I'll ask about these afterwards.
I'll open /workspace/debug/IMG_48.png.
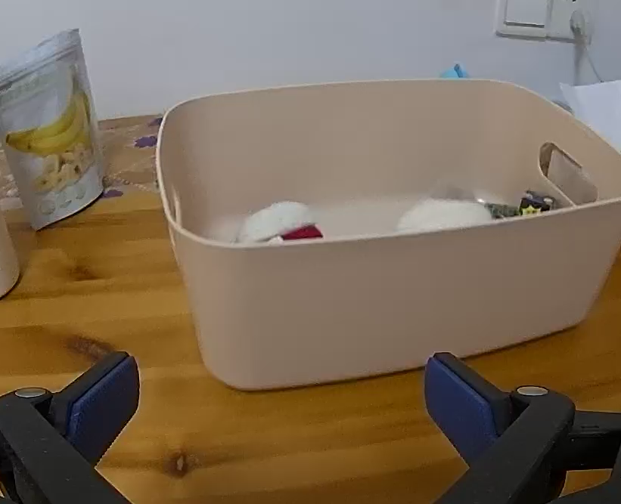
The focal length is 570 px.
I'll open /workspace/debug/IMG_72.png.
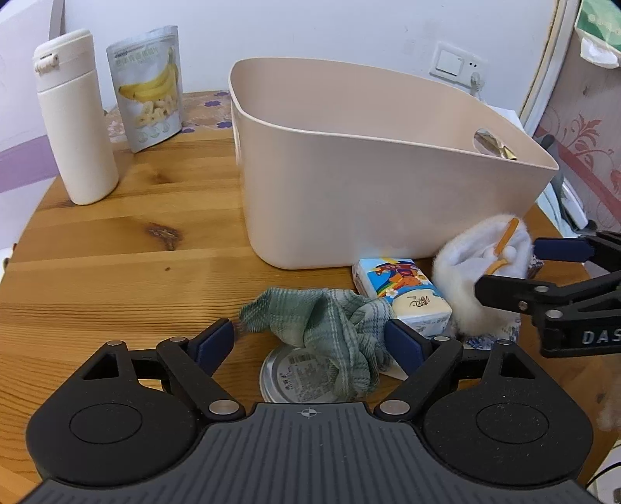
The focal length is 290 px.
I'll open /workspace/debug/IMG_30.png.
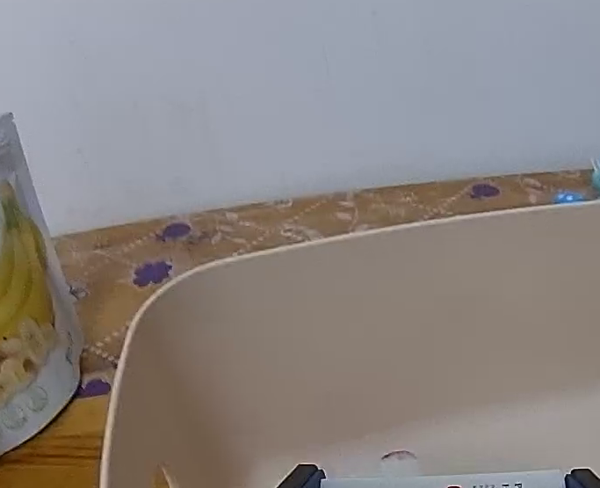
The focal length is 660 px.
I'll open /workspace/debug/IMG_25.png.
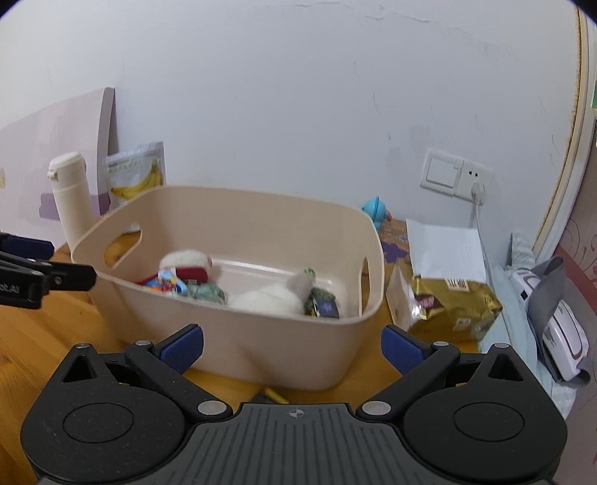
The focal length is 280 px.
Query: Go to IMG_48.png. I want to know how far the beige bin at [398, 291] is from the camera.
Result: 281 millimetres.
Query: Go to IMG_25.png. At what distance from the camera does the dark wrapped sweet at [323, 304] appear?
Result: 280 millimetres.
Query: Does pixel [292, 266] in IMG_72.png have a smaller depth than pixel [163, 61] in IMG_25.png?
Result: Yes.
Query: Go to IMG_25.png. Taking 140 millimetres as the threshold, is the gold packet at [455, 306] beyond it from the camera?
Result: Yes.
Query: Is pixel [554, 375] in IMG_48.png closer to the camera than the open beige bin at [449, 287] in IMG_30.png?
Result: No.
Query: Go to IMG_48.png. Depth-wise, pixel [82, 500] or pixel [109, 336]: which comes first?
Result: Pixel [82, 500].
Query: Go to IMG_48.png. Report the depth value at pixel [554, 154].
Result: 411 millimetres.
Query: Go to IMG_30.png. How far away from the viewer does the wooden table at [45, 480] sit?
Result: 310 millimetres.
